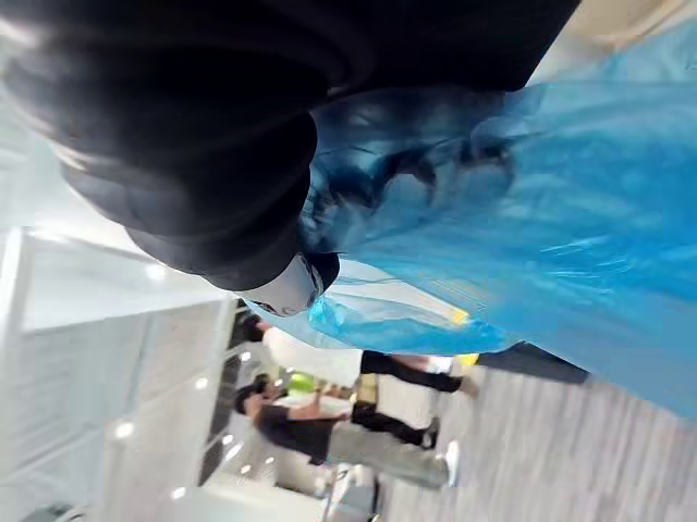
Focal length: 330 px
Pixel (72, 73) is less than 7 cm from camera, true? True or false? False.
So which is further, pixel (557, 86) or pixel (383, 19)? Pixel (557, 86).
Give me the range from the camera to pixel (192, 37). 9.2 cm.
From where this photo was taken, how far away is pixel (66, 34)? 9.6 cm.
camera to pixel (689, 393) distance pls 21.5 cm.
